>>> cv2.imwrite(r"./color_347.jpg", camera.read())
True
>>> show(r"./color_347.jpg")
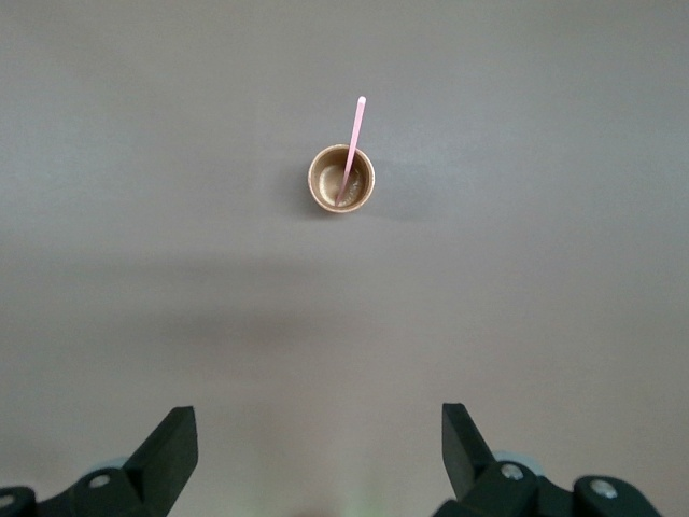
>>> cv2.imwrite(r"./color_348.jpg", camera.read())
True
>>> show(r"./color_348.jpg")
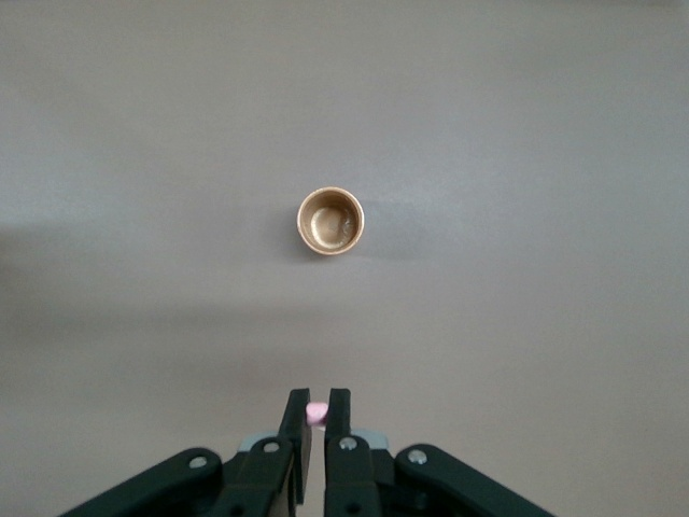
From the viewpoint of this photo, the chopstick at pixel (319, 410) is 6 in away.
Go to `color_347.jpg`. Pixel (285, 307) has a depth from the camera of 25 in.
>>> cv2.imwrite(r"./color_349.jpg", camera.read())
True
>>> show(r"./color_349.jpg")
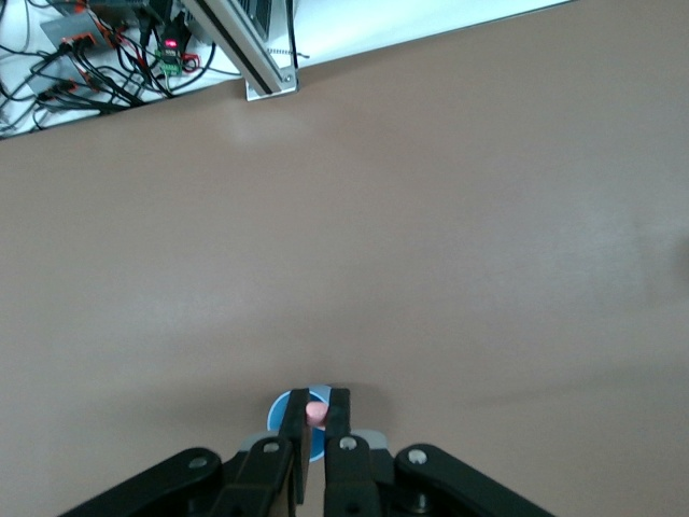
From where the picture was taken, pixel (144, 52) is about 27 in away.
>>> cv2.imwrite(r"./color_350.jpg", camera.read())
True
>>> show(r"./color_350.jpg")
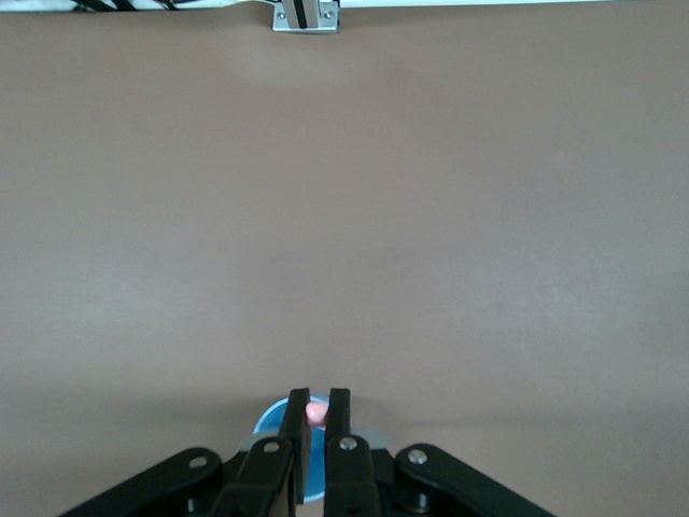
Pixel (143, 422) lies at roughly 17 in from the camera.
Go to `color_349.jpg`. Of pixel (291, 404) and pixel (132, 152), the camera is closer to pixel (291, 404).
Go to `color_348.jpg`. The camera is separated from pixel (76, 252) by 24 in.
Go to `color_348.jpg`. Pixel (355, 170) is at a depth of 24 in.
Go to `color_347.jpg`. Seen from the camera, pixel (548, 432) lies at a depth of 27 in.
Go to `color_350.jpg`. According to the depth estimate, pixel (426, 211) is 18 in from the camera.
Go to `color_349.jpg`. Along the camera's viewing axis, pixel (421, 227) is 22 in out.
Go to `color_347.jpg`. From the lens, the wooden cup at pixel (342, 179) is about 23 in away.
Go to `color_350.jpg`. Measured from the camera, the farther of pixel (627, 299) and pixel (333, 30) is pixel (333, 30).
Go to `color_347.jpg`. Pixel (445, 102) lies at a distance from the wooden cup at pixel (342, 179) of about 7 in.
